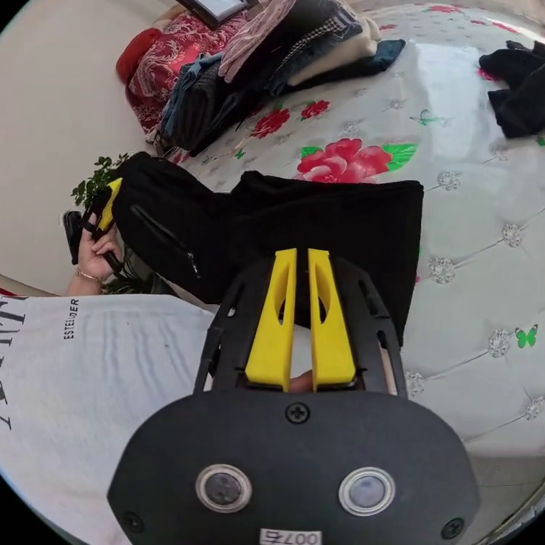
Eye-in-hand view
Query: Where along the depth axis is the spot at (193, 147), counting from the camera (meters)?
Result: 1.21 metres
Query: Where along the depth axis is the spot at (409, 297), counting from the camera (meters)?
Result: 0.34 metres
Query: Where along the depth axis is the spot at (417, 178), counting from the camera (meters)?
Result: 0.38 metres
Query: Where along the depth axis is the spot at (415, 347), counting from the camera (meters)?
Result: 0.32 metres
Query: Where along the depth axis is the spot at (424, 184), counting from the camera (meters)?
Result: 0.36 metres
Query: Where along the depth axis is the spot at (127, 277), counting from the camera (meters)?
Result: 2.04 metres
